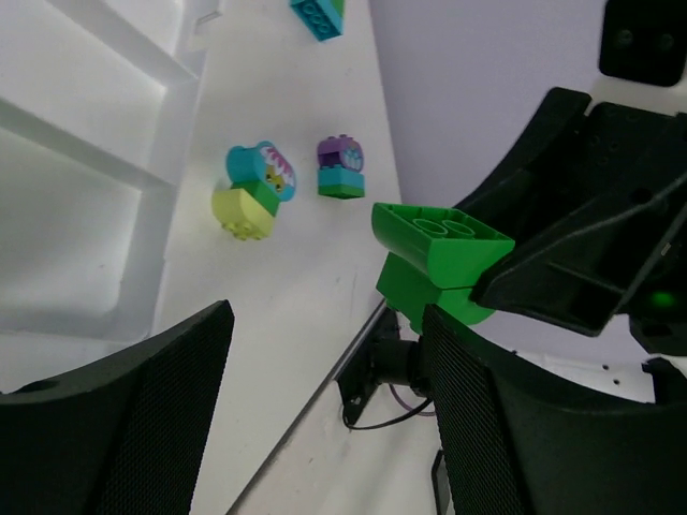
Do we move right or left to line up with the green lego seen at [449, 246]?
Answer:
right
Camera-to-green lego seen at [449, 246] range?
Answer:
14.3cm
